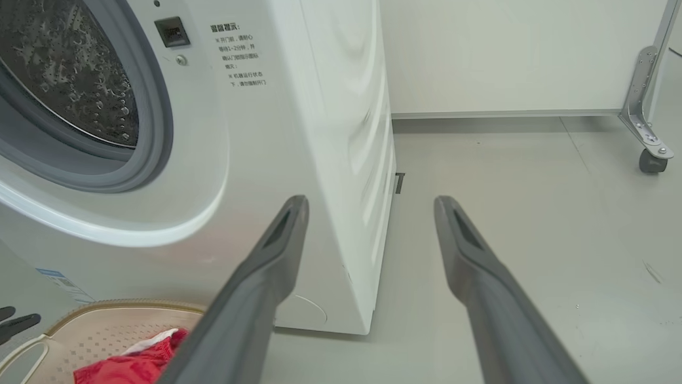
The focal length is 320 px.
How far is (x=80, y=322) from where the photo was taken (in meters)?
0.470

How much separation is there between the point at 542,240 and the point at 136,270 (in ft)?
2.294

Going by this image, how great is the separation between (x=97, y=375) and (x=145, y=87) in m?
0.377

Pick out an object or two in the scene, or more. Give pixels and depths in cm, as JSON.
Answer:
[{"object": "castor", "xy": [650, 156], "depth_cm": 65.4}]

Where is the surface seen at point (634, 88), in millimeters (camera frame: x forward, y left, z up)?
(719, -693, 247)

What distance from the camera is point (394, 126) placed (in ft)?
3.373

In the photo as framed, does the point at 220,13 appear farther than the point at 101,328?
No

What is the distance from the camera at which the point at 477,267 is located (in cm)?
8.0

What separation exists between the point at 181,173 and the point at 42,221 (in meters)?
0.258

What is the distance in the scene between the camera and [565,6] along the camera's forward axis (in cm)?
65.7

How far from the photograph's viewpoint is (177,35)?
255mm

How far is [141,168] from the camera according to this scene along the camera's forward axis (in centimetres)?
35.4

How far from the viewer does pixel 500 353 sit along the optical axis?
61 mm

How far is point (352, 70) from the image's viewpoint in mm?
410

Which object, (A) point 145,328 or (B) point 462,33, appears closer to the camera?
(A) point 145,328

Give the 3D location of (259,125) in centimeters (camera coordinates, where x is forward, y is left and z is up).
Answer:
(26.9, 6.9, 5.5)

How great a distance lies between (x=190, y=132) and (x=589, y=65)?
857 millimetres

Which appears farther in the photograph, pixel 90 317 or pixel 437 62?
pixel 437 62
